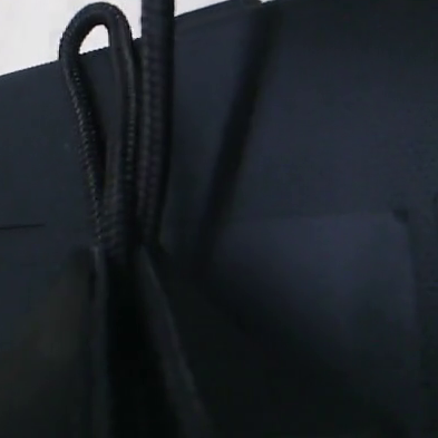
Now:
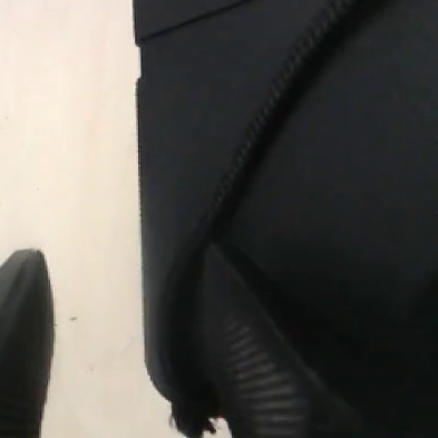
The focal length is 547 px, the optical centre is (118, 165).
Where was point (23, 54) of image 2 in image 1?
out of view
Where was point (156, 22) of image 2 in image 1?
out of view
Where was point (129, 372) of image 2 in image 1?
out of view
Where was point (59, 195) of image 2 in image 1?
out of view
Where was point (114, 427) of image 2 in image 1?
out of view
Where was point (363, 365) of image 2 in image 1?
on the gripper
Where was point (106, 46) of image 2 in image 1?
out of view
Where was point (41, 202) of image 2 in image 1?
out of view
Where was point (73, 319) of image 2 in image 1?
out of view
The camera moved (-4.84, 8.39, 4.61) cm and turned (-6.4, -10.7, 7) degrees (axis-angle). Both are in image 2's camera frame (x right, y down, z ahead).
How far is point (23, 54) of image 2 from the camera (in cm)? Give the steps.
In image 1: out of view, so can't triangulate
Depth by eye ≈ 34.7 cm
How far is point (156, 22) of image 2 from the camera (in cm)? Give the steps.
In image 1: out of view, so can't triangulate
Depth by eye ≈ 17.6 cm
